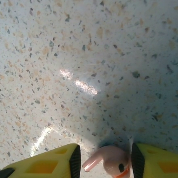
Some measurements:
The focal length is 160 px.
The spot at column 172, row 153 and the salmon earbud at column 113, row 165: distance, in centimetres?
3.1 cm.
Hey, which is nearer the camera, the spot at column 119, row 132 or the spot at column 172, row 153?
The spot at column 172, row 153.
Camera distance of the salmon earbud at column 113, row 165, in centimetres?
8.4 cm.
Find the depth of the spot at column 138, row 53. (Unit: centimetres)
7.4 cm.
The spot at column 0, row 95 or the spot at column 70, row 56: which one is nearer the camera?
The spot at column 70, row 56.
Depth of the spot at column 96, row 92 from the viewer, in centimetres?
9.0 cm.
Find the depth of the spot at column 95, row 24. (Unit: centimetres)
7.9 cm.
